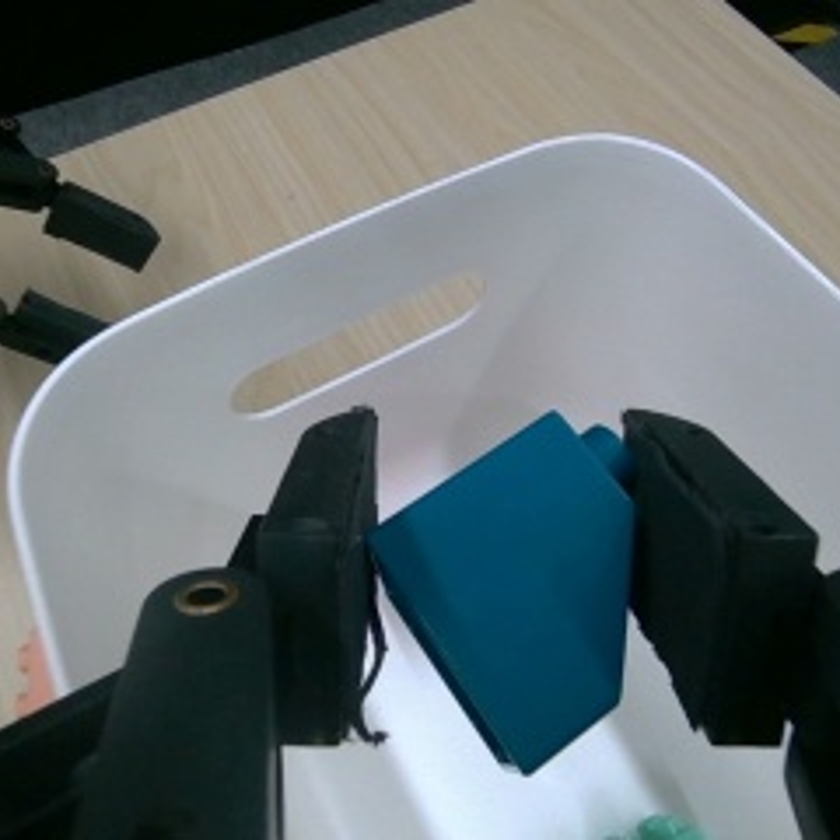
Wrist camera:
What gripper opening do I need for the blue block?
28 mm
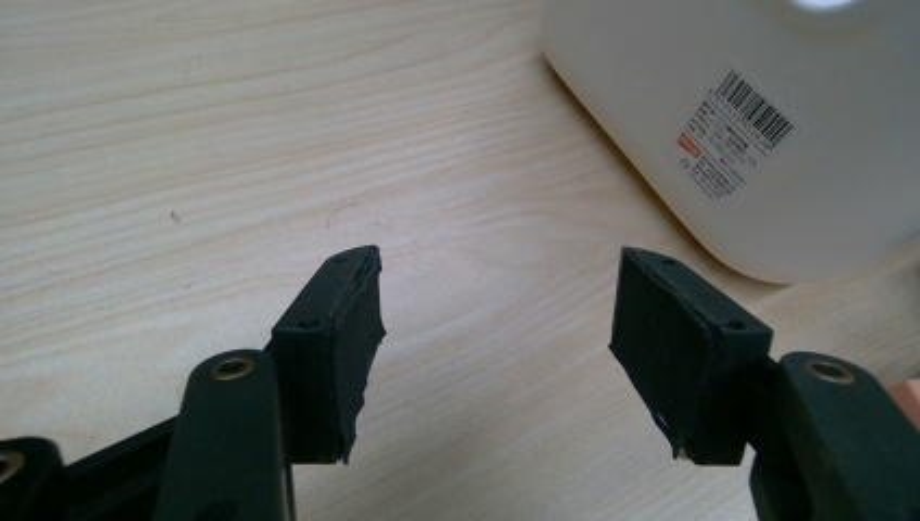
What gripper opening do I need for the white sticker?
34 mm
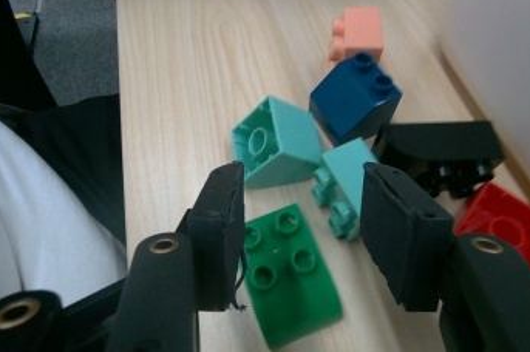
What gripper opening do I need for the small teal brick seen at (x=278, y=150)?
41 mm
